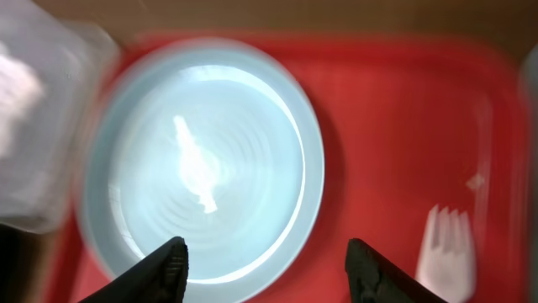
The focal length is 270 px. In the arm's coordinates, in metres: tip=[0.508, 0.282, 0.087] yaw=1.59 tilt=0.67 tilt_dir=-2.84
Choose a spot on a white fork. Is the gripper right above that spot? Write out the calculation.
White fork: pixel (445, 244)
Going straight down, the gripper lands at: (293, 233)
Gap right in the image ≈ 0.086 m
Gap up in the image ≈ -0.005 m
Image right, in the arm's axes = (cos(yaw), sin(yaw)) = (cos(1.59), sin(1.59)) = (-0.019, 1.000)
Image up, in the arm's axes = (-sin(yaw), cos(yaw)) = (-1.000, -0.019)
Move = gap right × image right + gap up × image up = 0.086 × (-0.019, 1.000) + (-0.005) × (-1.000, -0.019) = (0.003, 0.086) m
New position = tip + move = (0.508, 0.282) + (0.003, 0.086) = (0.511, 0.368) m
Length of the move = √(0.003² + 0.086²) = 0.086 m
Lined up (within 0.02 m)? 0.086 ≥ 0.02, so no
